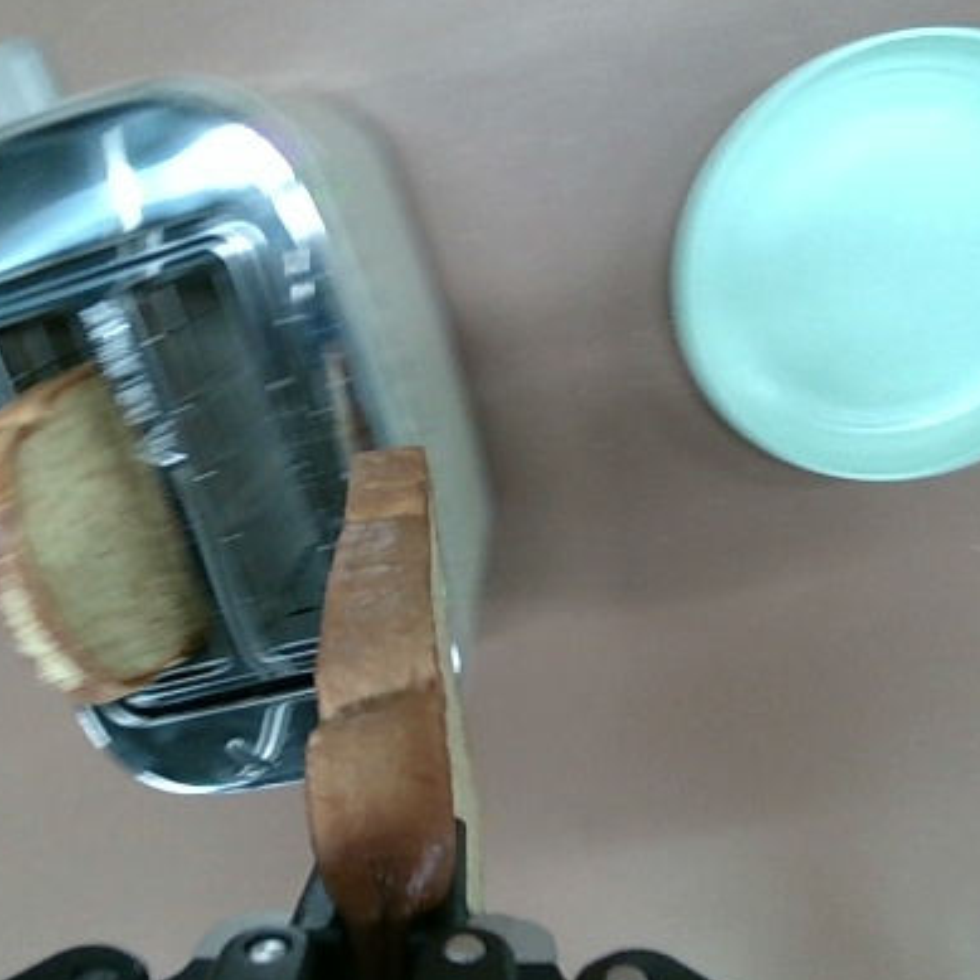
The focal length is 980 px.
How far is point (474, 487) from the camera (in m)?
0.48
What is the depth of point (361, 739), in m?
0.13
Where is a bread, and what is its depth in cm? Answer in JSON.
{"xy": [79, 552], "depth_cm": 31.6}
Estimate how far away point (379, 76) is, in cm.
45.0
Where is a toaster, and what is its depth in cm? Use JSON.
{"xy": [197, 238], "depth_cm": 30.0}
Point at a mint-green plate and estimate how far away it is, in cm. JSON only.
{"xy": [913, 245], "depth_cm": 44.9}
